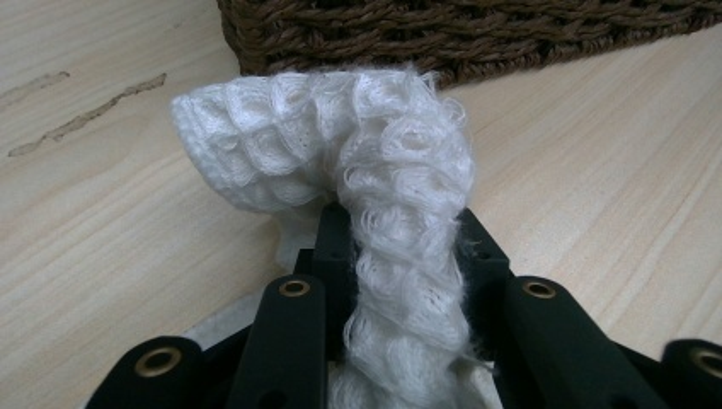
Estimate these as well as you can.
I'd like the distance from the camera to the white knitted cloth at pixel 401,212. Use inches. 2.7
Tell me the distance between the camera and the bench at pixel 104,256. Use inches. 4.8
Could you work out the distance between the bench at pixel 104,256 and point 598,193 (inches)? 7.4
What is the depth value of point 465,391 (inches)? 2.6
If I'm looking through this camera, how far away is point 70,46 (inches)? 6.0
What's nearer the camera in this picture, point 598,193 or point 489,345? point 489,345
